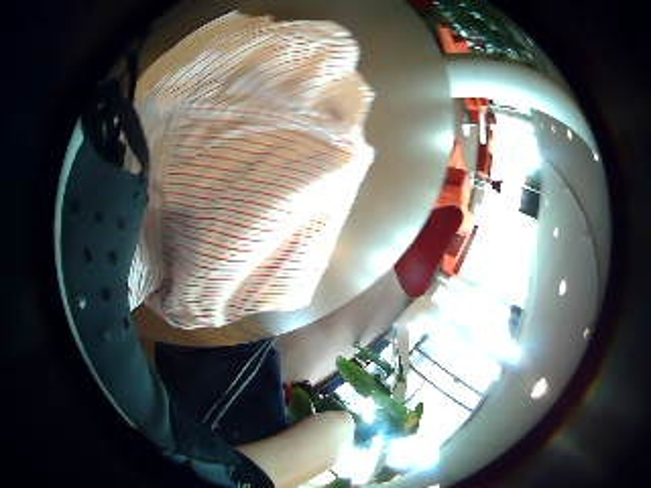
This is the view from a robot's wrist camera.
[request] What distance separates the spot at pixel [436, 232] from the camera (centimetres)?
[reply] 61.7cm
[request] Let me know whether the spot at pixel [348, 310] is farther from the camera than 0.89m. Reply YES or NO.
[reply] YES
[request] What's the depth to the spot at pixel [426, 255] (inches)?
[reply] 23.9in
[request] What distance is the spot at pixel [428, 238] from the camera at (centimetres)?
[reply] 62.4cm
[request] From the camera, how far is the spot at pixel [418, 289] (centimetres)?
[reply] 59.6cm
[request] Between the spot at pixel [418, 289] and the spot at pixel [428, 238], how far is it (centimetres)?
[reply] 22.9cm
